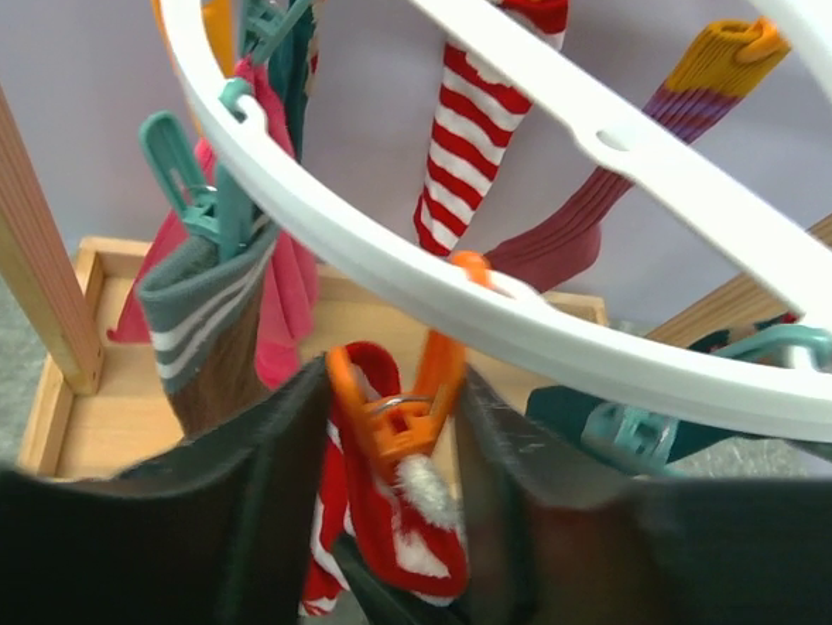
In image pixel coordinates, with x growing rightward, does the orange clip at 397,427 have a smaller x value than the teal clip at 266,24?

No

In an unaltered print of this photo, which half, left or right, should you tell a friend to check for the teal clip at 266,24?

Left

